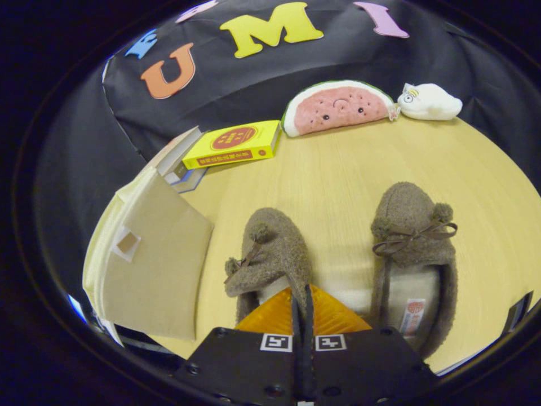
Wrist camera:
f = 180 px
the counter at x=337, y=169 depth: 306 mm
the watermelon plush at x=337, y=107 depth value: 358 mm
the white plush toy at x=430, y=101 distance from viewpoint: 242 mm
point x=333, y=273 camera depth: 176 mm
